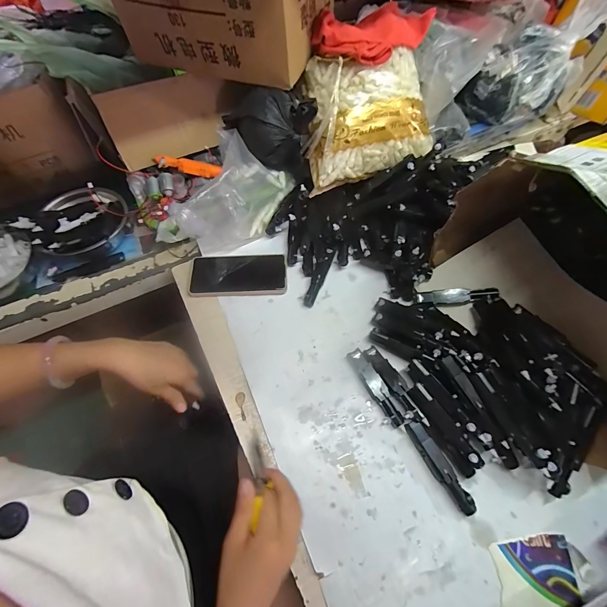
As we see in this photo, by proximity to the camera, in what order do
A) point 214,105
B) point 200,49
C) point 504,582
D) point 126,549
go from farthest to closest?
1. point 214,105
2. point 200,49
3. point 504,582
4. point 126,549

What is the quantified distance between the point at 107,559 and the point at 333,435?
0.271m

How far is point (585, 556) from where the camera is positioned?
1.155ft

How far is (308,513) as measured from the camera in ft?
1.234

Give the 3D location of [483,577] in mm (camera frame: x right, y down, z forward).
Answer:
(205, 313, 346)

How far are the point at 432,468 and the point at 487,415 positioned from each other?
99mm

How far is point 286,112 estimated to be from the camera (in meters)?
0.490

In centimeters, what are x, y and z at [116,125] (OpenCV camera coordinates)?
(-31.8, -30.3, 51.6)

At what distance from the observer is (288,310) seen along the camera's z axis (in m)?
0.509

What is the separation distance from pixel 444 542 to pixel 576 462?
185mm

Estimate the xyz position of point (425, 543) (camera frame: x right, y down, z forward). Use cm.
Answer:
(14.7, 28.9, 36.5)

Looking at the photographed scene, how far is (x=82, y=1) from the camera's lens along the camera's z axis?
54.1cm

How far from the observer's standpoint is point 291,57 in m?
0.451

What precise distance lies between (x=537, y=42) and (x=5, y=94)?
0.913m

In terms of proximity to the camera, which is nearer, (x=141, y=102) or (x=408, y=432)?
(x=408, y=432)

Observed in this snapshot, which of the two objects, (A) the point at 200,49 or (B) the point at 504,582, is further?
(A) the point at 200,49

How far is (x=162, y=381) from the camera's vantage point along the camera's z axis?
40.2 cm

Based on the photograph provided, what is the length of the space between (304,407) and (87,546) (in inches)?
10.62

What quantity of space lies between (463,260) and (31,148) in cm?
77.2

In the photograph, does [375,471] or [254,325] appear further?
[254,325]

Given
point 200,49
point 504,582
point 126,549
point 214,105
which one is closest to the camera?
point 126,549

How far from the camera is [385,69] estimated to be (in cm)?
48.7

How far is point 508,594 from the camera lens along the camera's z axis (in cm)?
34.0
